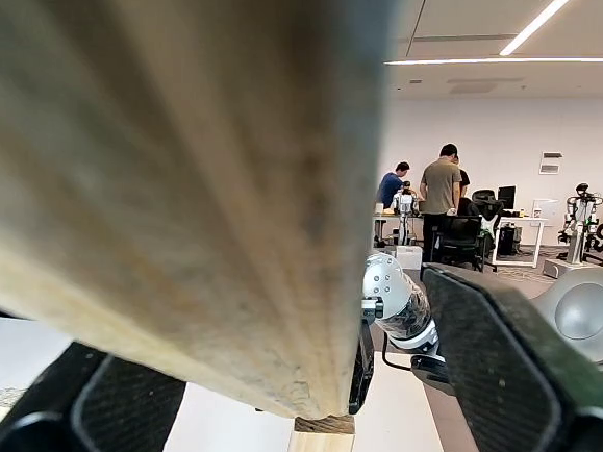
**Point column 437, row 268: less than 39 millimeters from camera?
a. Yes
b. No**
b

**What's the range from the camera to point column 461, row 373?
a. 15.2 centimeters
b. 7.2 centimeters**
b

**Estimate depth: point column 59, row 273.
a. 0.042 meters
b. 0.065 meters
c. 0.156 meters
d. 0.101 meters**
a

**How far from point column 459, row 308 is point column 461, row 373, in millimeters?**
15 millimeters

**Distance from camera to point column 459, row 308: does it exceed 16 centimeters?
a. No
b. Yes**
a

